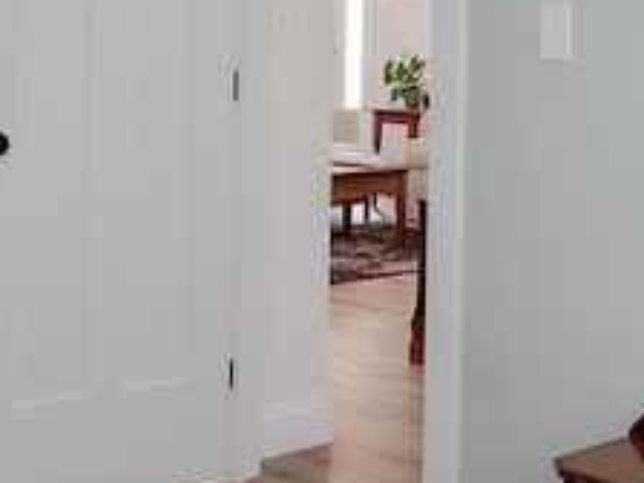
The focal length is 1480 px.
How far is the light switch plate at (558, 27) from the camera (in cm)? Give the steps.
Edge pixels: (556, 0), (556, 62)
Physical size ≈ 13.2 cm
Apparent size = 62 − 0 = 62 px
Depth = focal length × physical size ÷ apparent size = 1480 × 13.2 ÷ 62 = 315.1 cm
